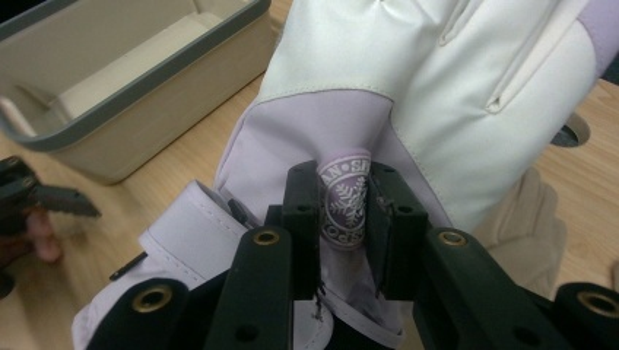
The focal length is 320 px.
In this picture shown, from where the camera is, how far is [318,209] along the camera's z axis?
79 mm

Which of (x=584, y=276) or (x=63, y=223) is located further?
(x=63, y=223)

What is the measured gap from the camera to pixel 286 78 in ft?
0.340

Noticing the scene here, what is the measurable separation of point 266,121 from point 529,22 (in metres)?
0.089

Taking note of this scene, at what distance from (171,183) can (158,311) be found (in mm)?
280

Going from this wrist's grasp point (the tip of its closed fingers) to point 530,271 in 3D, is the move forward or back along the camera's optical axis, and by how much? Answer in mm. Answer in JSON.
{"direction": "forward", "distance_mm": 125}

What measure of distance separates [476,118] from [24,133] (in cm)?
33.5

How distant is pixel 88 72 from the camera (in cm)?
39.4

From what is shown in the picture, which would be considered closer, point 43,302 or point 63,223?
point 43,302

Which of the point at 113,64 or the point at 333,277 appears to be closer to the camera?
the point at 333,277

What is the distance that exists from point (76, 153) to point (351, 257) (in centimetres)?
26.6

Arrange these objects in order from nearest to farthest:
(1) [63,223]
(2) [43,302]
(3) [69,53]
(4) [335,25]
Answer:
(4) [335,25]
(2) [43,302]
(1) [63,223]
(3) [69,53]

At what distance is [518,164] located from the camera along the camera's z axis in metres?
0.110

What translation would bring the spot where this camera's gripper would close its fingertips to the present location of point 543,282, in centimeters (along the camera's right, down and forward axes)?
(16.7, 7.4, 12.4)

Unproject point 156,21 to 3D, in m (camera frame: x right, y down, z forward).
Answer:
(-0.203, -0.205, 0.421)

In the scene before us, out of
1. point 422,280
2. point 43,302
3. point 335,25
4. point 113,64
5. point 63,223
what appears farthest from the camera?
point 113,64

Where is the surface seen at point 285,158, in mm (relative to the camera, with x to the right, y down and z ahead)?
(-8, -5, 106)

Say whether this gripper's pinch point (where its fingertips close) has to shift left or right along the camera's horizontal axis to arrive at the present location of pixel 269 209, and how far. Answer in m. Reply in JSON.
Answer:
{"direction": "left", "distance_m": 0.020}

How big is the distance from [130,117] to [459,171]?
0.886 ft

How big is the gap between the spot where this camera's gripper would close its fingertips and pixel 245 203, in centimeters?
3.5

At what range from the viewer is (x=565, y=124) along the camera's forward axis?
306mm

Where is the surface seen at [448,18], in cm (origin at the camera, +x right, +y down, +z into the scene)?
(4.3, -4.9, 9.8)

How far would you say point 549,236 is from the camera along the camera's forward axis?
254 mm

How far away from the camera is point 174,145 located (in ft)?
1.099

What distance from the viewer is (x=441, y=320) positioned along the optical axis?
0.218 ft

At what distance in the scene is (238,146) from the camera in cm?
11.8

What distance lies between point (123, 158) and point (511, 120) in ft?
1.019
